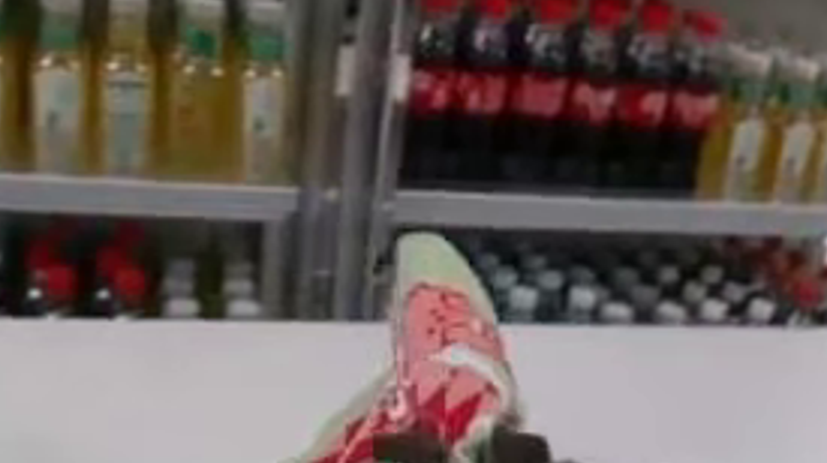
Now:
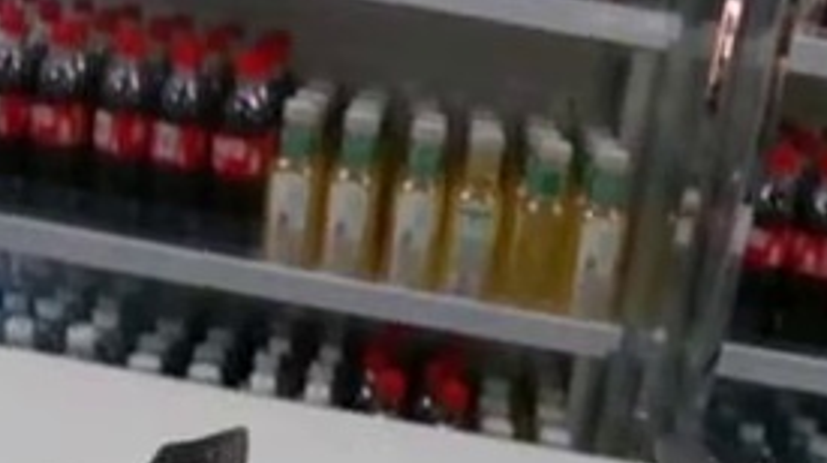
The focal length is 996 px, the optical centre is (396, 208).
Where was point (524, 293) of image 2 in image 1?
[193, 165]
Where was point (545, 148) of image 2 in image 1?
[194, 6]
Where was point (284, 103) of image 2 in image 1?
out of view
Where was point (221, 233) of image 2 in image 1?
out of view
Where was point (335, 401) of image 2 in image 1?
out of view
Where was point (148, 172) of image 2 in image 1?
out of view
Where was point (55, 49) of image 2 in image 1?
out of view
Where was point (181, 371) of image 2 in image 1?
out of view
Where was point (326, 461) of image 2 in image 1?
out of view
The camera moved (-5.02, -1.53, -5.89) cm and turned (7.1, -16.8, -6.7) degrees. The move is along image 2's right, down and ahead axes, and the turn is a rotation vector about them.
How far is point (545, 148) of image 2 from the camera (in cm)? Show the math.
Match in image 1: (194, 6)
Lens distortion: small
Without the rotation = (194, 6) rotated by (-7.1, 16.8, 6.7) degrees = (507, 130)
Parallax in x = 507 − 545 = -38 px
Pixels from centre = 507 − 396 = 111 px
Depth = (focal length × move right − pixels from centre × move ahead) ÷ parallax = (996 × (-5.02) − 111 × (-5.89)) ÷ (-38) = (-4999.92 − (-653.79)) ÷ (-38) = -4346.13 ÷ (-38) = 114.4 cm
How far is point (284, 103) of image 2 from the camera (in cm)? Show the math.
Match in image 1: out of view, so can't triangulate
Estimated depth ≈ 118.6 cm
